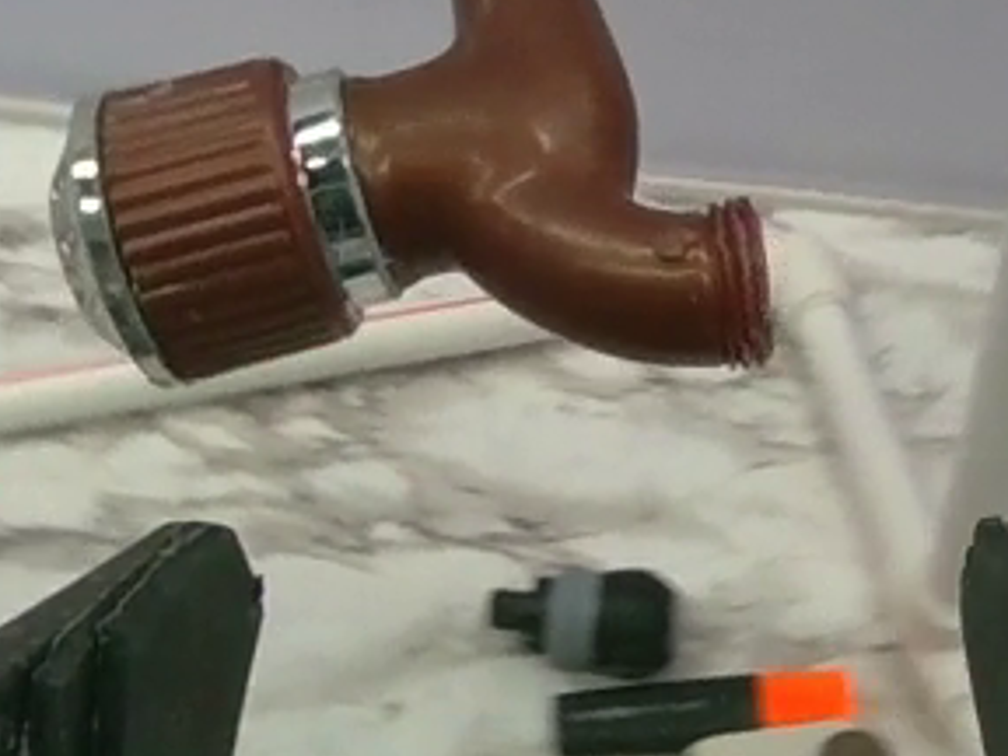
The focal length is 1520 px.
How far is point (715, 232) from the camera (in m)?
0.171
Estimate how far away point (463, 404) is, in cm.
63.5
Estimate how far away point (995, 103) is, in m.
0.672
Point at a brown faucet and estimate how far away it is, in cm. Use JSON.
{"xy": [271, 194], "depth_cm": 17.4}
